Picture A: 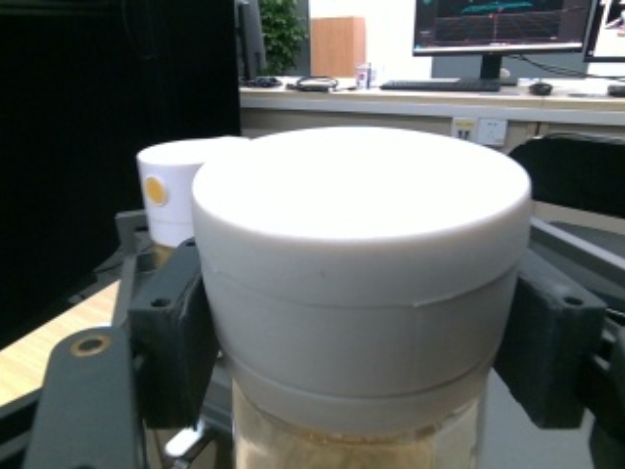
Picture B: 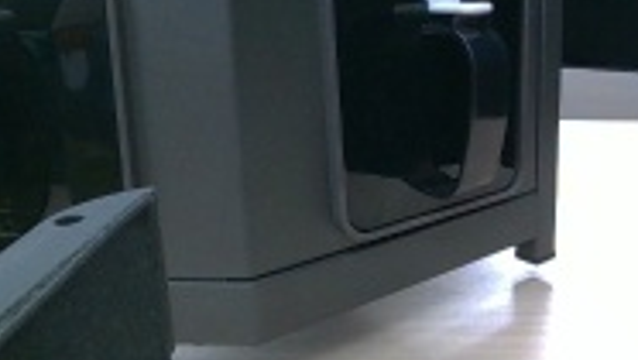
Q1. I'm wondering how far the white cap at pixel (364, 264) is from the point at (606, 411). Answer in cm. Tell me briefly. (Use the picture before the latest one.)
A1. Roughly 5.0 cm.

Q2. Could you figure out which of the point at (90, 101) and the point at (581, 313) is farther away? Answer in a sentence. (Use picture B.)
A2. The point at (581, 313) is the farther one.

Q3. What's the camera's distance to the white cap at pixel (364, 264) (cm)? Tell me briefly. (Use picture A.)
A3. 5.9 cm from the camera.

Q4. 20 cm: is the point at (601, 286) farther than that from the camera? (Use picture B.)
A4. Yes

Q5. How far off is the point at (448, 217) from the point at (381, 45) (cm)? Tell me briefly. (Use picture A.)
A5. 399.9 cm or so.

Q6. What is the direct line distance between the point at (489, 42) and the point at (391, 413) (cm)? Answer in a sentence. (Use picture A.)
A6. They're about 186.6 cm apart.

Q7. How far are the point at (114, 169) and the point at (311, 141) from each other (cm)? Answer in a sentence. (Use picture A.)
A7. It's about 160.6 cm.

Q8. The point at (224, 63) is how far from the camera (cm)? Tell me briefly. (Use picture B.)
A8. Somewhere near 20.2 cm.

